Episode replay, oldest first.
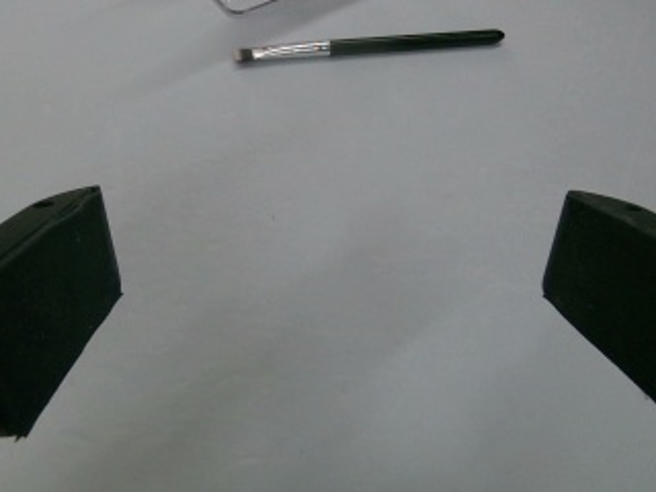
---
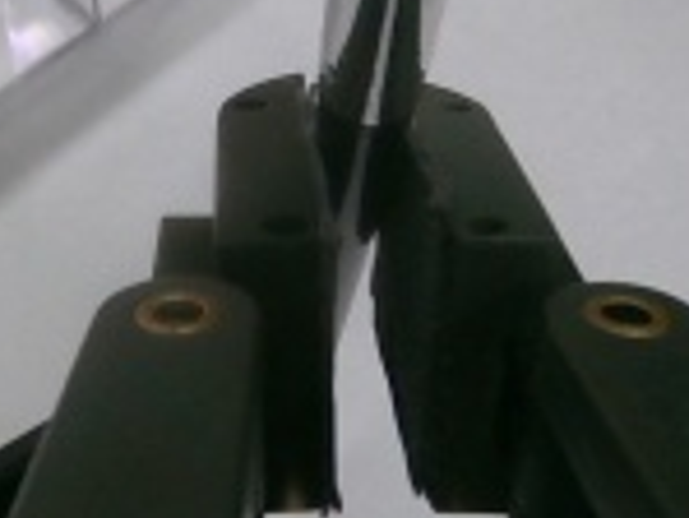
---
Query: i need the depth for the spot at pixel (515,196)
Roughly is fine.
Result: Around 96 mm.
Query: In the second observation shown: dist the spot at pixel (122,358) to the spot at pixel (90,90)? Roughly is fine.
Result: 190 mm or so.
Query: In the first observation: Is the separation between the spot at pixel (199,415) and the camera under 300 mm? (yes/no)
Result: yes
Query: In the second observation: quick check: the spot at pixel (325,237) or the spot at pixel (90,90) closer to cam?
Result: It's the spot at pixel (325,237).
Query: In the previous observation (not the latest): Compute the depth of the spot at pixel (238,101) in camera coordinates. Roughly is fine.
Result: About 210 mm.
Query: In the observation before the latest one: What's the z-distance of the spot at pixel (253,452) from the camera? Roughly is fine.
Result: Around 140 mm.
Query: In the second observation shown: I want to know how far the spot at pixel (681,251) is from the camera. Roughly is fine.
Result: Its depth is about 254 mm.
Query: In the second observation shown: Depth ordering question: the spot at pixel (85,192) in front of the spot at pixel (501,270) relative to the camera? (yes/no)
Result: no
